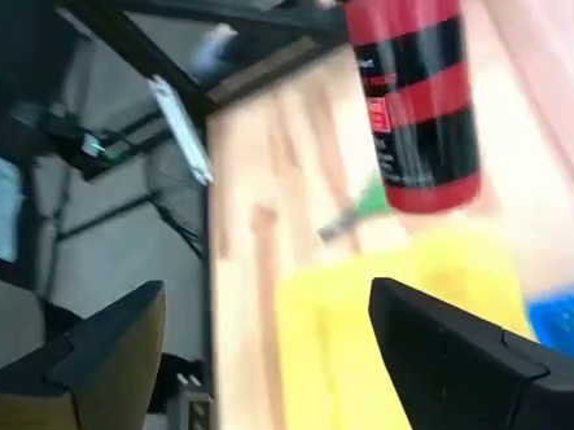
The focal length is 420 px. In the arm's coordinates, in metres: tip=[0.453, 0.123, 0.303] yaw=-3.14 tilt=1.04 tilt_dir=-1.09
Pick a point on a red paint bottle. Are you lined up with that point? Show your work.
Red paint bottle: pixel (404, 31)
Going straight down, the gripper lands at: (495, 410)
Offset right in the picture: about 0.047 m, after correcting for the viewing angle (in raw pixels, the point is left of the landing spot)
Offset up in the picture: about 0.073 m
Picture right, in the arm's axes = (cos(yaw), sin(yaw)) = (cos(-3.14), sin(-3.14)) = (-1.000, -0.002)
Picture up, in the arm's axes = (-sin(yaw), cos(yaw)) = (0.002, -1.000)
Move = offset right * picture right + offset up * picture up = 0.047 * (-1.000, -0.002) + 0.073 * (0.002, -1.000) = (-0.047, -0.073) m
Goal = tip + move = (0.453, 0.123) + (-0.047, -0.073) = (0.406, 0.050) m
Length of the move = sqrt((-0.047)^2 + (-0.073)^2) = 0.087 m
Lined up (within 0.02 m)? 0.087 >= 0.02, so no
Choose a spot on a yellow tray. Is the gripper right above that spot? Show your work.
Yellow tray: pixel (347, 426)
Going straight down, the gripper lands at: (495, 410)
Offset right in the picture: about -0.119 m
Offset up in the picture: about -0.006 m
Picture right, in the arm's axes = (cos(yaw), sin(yaw)) = (cos(-3.14), sin(-3.14)) = (-1.000, -0.002)
Picture up, in the arm's axes = (-sin(yaw), cos(yaw)) = (0.002, -1.000)
Move = offset right * picture right + offset up * picture up = -0.119 * (-1.000, -0.002) + (-0.006) * (0.002, -1.000) = (0.119, 0.006) m
Goal = tip + move = (0.453, 0.123) + (0.119, 0.006) = (0.572, 0.129) m
Length of the move = sqrt(0.119^2 + 0.006^2) = 0.119 m
Lined up (within 0.02 m)? 0.119 >= 0.02, so no
